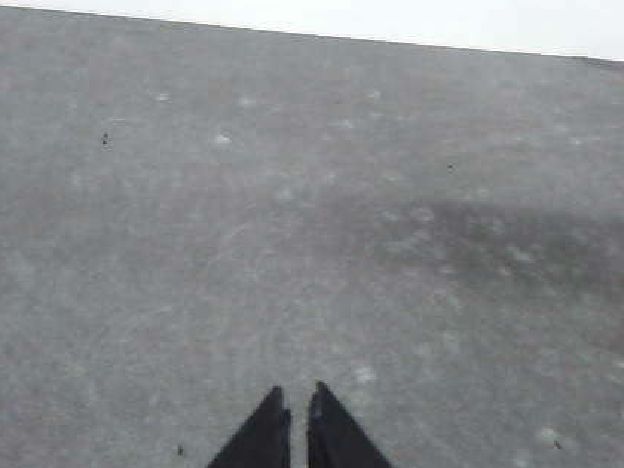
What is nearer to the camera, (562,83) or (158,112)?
(158,112)

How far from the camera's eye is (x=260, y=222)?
392 millimetres

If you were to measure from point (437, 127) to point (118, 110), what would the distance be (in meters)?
0.249

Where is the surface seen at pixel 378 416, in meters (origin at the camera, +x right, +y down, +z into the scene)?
(0.027, 0.075, 0.275)

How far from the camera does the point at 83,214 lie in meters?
0.375

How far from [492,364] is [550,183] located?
21.5 cm

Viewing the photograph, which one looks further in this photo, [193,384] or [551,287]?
[551,287]

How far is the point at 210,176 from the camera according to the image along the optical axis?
0.431 metres

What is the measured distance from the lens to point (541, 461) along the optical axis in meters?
0.265

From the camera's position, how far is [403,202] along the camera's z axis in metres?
0.433

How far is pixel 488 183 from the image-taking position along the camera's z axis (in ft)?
1.546

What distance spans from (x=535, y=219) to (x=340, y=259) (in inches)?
5.71

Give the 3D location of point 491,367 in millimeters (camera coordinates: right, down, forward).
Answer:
(82, 61, 309)

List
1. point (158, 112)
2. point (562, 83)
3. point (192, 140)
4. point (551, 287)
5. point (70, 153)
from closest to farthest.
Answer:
point (551, 287) → point (70, 153) → point (192, 140) → point (158, 112) → point (562, 83)

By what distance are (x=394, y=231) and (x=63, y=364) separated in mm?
204

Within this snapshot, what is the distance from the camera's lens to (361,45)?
0.710 metres

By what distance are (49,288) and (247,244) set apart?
0.344 ft

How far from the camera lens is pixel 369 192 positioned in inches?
17.31

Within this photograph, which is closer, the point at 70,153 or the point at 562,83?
the point at 70,153

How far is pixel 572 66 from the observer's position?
73.2 centimetres

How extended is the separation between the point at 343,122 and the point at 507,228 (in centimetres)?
17.0

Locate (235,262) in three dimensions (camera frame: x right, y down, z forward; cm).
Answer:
(-4.0, 1.5, 35.4)

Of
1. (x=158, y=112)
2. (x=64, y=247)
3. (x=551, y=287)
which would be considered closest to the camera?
(x=64, y=247)
